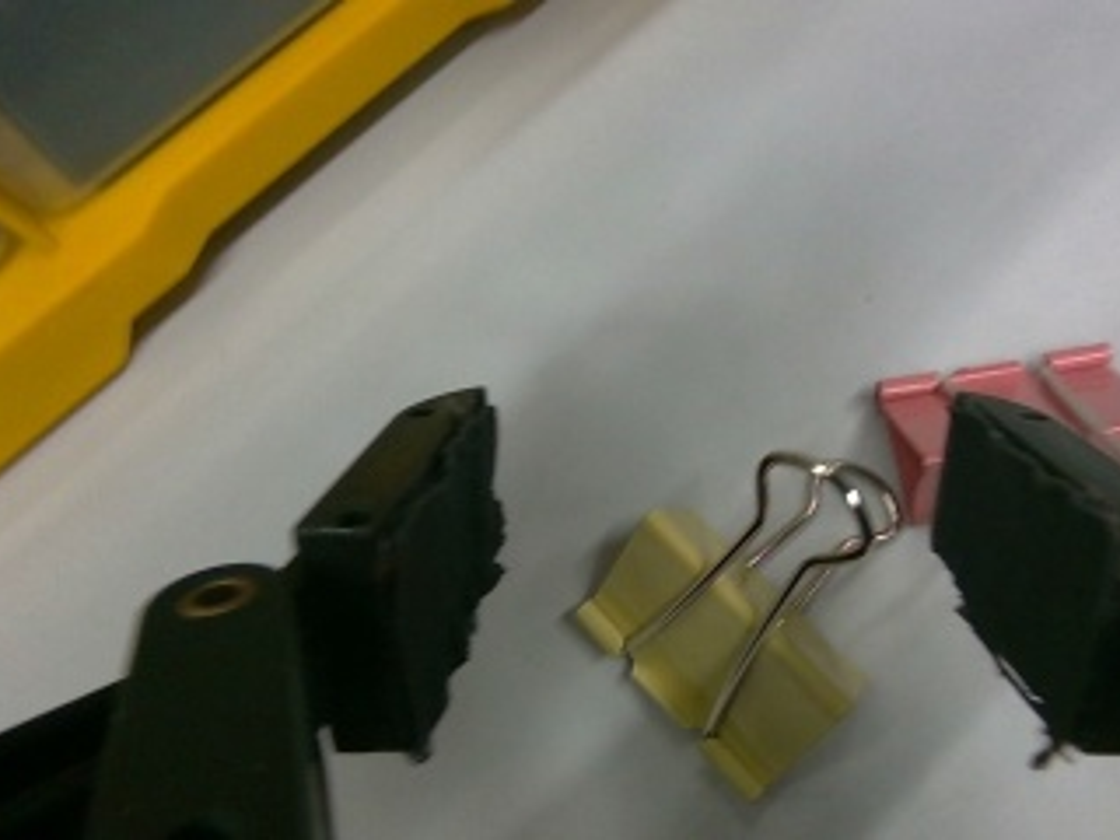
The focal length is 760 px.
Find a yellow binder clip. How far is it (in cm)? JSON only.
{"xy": [743, 673], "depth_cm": 11.4}
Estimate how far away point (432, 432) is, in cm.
8.8
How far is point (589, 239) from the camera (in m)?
0.163
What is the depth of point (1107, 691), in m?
0.071
